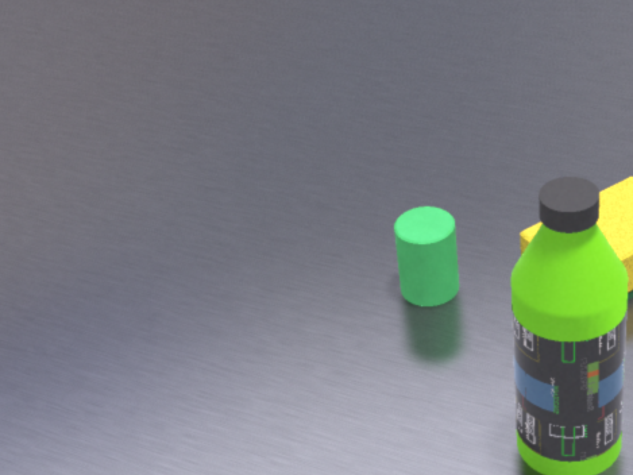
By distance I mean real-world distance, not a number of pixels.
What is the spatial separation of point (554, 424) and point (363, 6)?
1.971ft

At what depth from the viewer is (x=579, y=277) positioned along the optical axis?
0.647 metres

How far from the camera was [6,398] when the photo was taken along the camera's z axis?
84.0 centimetres

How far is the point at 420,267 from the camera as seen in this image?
839mm

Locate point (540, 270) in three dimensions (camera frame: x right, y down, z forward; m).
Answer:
(0.114, 0.017, 0.654)

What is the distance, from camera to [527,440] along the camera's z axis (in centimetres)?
72.7

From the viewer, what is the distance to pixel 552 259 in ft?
2.129

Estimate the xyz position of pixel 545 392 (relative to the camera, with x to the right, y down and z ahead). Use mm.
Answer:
(123, 83, 690)

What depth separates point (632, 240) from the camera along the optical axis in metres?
0.825

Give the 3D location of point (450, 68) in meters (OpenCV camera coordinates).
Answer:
(0.113, -0.143, 1.100)

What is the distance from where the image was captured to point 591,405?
691mm

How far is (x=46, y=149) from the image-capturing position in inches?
42.34

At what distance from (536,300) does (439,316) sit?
7.73 inches

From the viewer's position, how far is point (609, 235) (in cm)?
83.2

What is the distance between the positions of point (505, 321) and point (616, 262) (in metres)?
0.186
